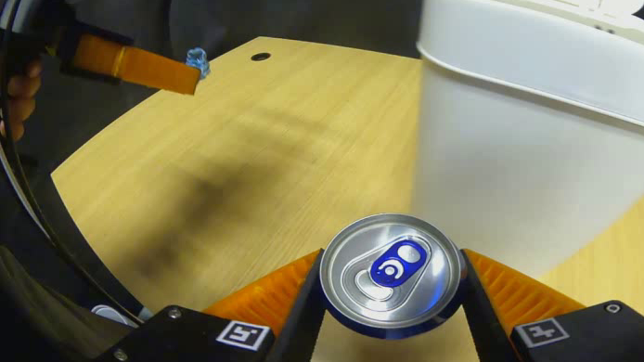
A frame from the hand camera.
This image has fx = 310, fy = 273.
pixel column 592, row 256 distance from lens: 23 centimeters
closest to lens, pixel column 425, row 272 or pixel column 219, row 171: pixel column 425, row 272
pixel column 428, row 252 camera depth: 12 centimeters
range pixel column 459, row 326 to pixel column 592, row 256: 19 centimeters
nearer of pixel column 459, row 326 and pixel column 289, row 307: pixel column 289, row 307
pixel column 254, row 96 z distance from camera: 48 centimeters
